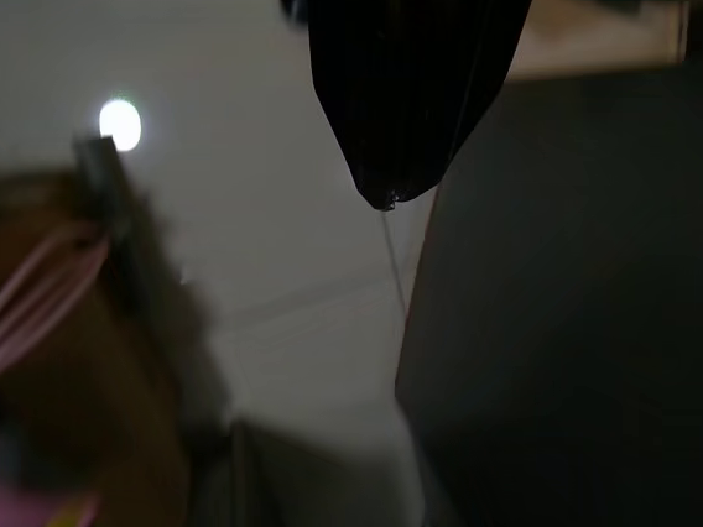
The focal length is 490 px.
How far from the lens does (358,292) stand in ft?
2.802

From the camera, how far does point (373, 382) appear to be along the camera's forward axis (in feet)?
2.985

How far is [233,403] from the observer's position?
2.828ft

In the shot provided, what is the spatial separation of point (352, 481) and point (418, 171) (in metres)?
0.984

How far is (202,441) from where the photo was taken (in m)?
0.867

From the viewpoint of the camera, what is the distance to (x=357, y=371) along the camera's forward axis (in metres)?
0.896

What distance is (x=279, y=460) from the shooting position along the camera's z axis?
91.3cm

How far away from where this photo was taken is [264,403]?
0.873m

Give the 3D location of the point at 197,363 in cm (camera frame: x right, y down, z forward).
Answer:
(-26.3, 17.0, 83.1)

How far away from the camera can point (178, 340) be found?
81.8 cm

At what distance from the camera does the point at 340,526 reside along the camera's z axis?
99.9 centimetres

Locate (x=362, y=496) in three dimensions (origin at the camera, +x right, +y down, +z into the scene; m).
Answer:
(0.021, 0.472, 0.986)

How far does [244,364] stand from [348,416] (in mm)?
222

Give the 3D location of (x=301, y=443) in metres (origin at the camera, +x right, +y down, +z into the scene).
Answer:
(-0.094, 0.336, 0.911)

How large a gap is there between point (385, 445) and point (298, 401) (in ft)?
0.676
